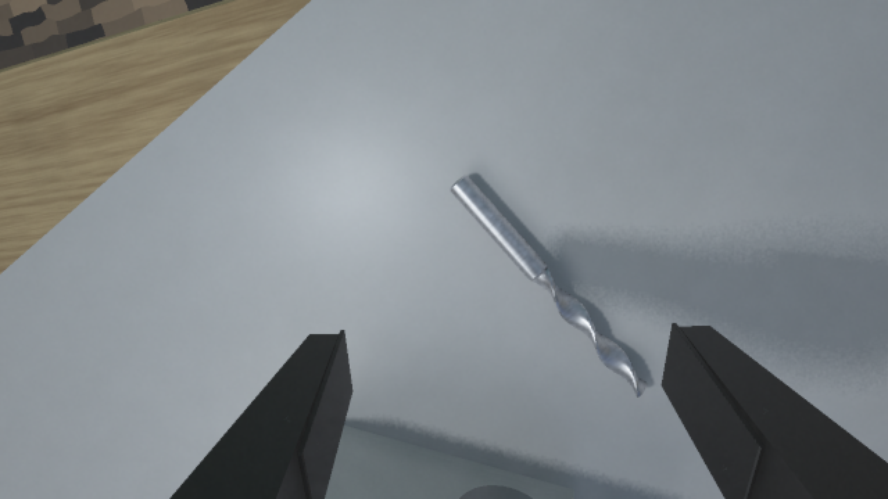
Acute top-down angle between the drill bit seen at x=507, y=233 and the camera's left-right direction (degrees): 46
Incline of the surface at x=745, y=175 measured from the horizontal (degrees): 0
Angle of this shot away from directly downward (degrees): 22
